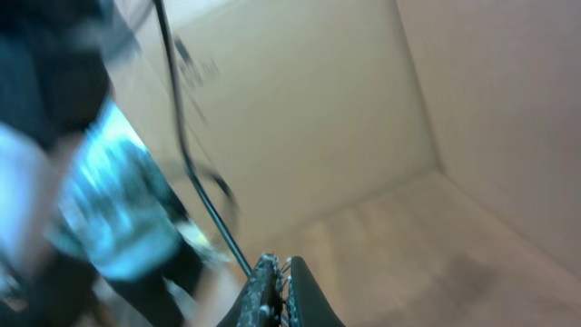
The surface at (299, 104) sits 0.814 metres from the camera.
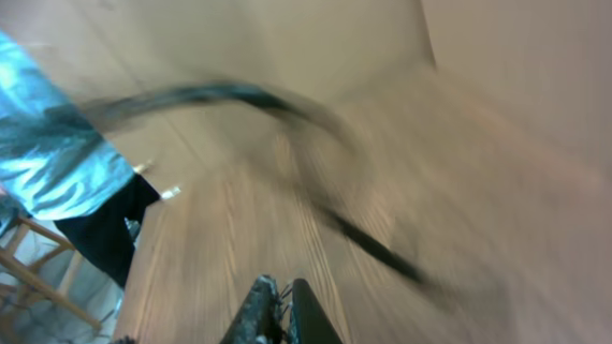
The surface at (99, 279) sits 2.057 metres from the camera.
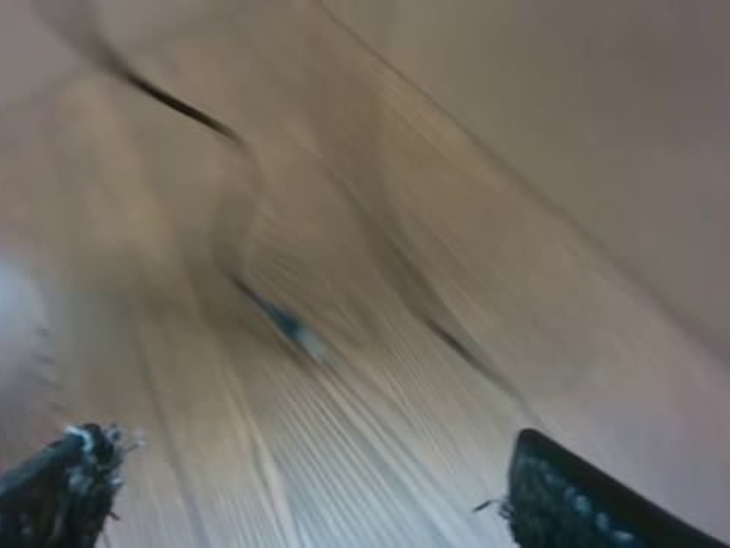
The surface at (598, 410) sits 0.429 metres from the camera.
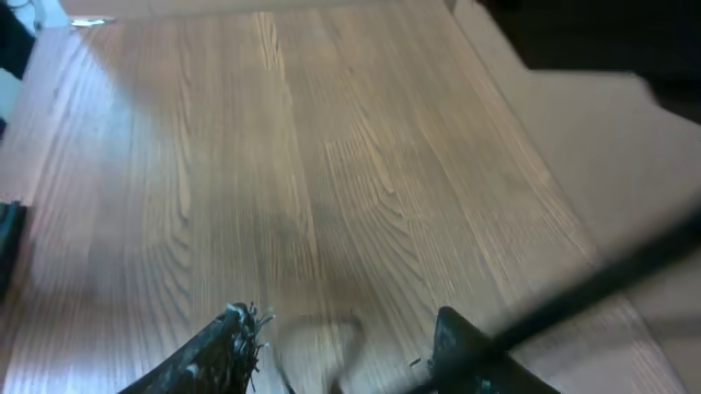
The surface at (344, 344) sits 0.404 metres from the camera.
